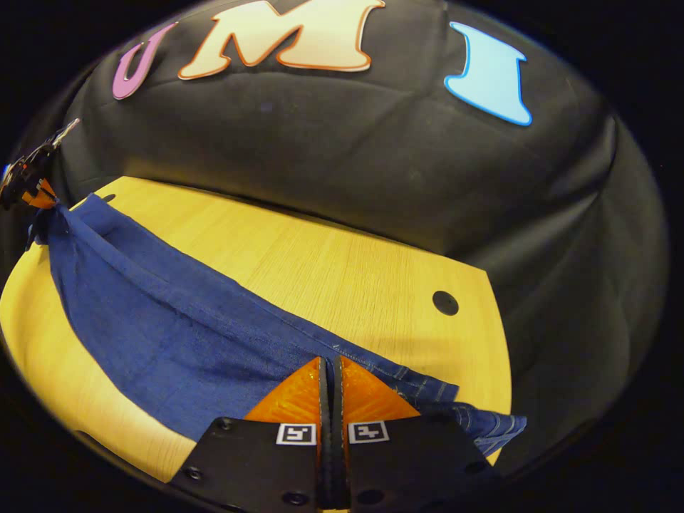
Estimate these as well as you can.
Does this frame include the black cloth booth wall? yep
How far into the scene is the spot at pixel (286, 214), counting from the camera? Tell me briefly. Somewhere near 477 mm.
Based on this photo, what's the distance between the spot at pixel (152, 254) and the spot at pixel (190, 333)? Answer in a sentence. They're about 176 mm apart.
